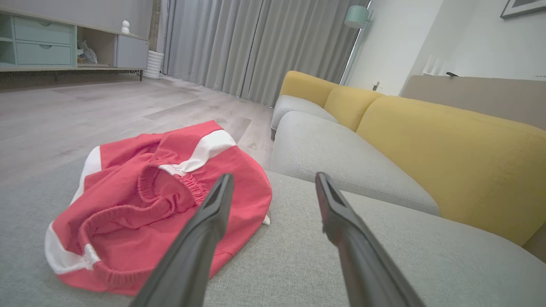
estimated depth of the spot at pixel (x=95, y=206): 0.19m
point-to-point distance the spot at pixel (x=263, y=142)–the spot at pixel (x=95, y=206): 1.63m
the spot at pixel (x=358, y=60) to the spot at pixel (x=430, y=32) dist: 1.45m
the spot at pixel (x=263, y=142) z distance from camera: 1.80m
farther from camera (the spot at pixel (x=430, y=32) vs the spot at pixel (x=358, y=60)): The spot at pixel (x=358, y=60)
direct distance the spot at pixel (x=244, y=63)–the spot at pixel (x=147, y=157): 3.59m
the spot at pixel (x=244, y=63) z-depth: 3.44m
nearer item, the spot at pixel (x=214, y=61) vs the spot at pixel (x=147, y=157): The spot at pixel (x=147, y=157)
